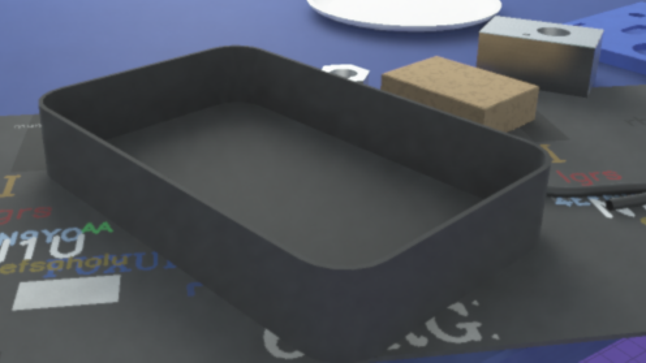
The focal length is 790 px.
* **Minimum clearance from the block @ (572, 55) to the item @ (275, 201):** 15.3 centimeters
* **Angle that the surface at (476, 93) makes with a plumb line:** 90 degrees
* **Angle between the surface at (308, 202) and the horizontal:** 0 degrees
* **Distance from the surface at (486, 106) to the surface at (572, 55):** 11.3 centimeters
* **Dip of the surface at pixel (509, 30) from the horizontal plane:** 2 degrees
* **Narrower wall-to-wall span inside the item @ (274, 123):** 15.0 centimeters
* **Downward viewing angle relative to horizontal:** 27 degrees
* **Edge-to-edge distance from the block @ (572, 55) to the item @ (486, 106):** 3.5 centimeters
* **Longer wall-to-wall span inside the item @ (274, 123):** 23.7 centimeters
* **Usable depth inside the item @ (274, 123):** 4.0 centimeters
